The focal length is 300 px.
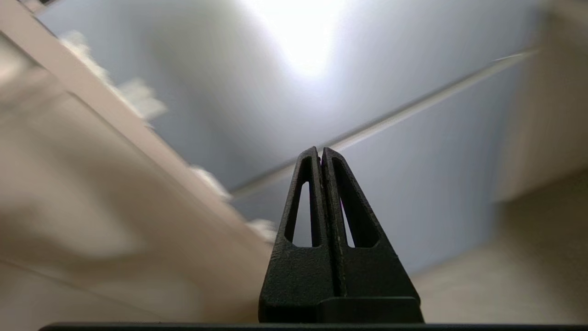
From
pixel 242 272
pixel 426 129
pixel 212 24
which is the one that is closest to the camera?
pixel 212 24

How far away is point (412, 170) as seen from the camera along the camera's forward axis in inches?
25.19

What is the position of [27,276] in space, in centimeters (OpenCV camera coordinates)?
(-64.9, 26.8, 71.4)

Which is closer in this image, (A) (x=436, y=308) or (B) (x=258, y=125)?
(B) (x=258, y=125)

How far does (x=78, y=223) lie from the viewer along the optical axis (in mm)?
636

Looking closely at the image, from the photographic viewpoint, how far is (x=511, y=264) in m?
1.019

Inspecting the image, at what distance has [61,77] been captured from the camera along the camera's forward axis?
16.68 inches

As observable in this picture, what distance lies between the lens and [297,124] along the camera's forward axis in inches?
19.34

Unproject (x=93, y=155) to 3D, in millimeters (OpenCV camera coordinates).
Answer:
(-363, -19, 533)

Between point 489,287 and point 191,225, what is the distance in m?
0.999

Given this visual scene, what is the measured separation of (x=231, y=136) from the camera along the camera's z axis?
477mm

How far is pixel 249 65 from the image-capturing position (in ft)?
1.327

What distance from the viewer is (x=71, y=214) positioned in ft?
2.023

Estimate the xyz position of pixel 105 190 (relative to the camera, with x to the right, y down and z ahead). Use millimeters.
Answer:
(-380, 48, 592)

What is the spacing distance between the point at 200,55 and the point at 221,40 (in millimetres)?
33

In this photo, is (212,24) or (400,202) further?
(400,202)

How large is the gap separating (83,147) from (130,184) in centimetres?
11.5

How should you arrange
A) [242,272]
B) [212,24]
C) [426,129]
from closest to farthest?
[212,24]
[426,129]
[242,272]

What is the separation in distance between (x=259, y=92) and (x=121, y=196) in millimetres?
396

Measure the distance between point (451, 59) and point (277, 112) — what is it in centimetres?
29.4

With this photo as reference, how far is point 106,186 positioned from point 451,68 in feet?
2.209

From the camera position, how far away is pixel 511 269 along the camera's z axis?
1009 millimetres

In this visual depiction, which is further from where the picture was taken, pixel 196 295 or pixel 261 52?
pixel 196 295
